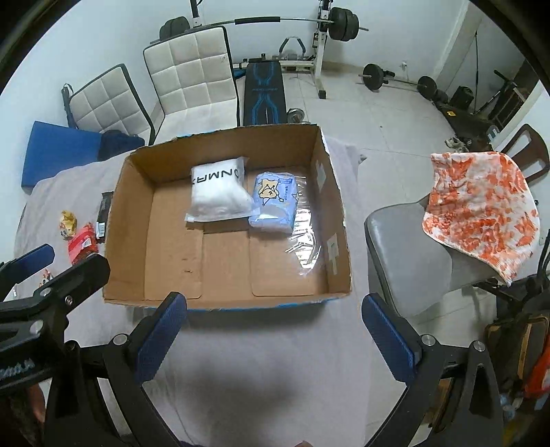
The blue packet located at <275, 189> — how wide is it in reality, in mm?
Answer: 70 mm
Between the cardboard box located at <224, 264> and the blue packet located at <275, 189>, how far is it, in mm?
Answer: 146 mm
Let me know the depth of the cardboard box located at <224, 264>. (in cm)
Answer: 33.6 cm
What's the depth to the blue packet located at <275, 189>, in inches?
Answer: 13.1 in
